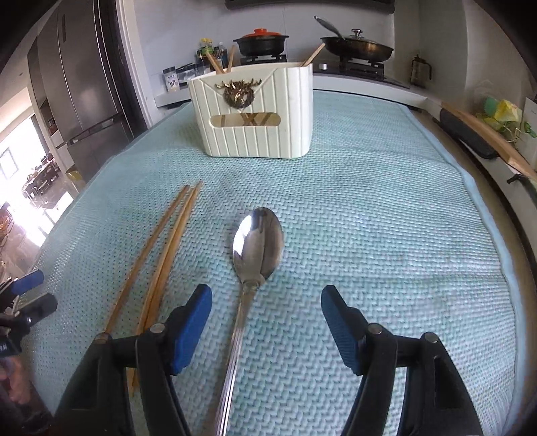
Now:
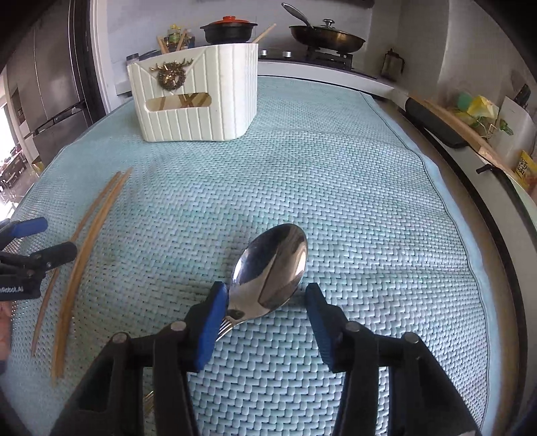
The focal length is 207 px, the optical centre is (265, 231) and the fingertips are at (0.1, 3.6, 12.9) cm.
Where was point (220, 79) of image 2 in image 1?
[289, 100]
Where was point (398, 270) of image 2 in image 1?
[449, 275]
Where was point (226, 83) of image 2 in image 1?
[295, 104]
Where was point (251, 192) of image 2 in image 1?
[330, 210]
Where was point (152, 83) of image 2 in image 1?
[218, 99]
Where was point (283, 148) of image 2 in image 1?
[345, 167]
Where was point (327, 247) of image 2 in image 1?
[395, 257]
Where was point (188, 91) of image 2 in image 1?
[257, 110]
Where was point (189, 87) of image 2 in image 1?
[257, 106]
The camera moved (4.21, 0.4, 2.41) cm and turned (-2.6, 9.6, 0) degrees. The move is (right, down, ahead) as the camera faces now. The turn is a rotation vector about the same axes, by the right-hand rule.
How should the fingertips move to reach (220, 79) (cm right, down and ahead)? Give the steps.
In image 1: (289, 100)
Lens distortion: too large to triangulate
Depth by eye ≈ 17.3 cm
Right of the camera ≈ -4.8 cm
Down from the camera ≈ -16.3 cm
From the fingertips = (right, down, depth) − fingertips = (-4.8, -16.3, 17.3) − (0.1, 3.6, 12.9) = (-4.9, -19.9, 4.4) cm
Would closing now pinch that exact spot? no
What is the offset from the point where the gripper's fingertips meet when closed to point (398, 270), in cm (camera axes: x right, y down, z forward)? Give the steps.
In image 1: (449, 275)
Lens distortion: too large to triangulate
Depth by eye ≈ 13.7 cm
Right of the camera ≈ 10.6 cm
Down from the camera ≈ 3.1 cm
From the fingertips = (right, down, depth) − fingertips = (10.6, 3.1, 13.7) − (0.1, 3.6, 12.9) = (10.5, -0.5, 0.8) cm
Would closing now pinch that exact spot? no
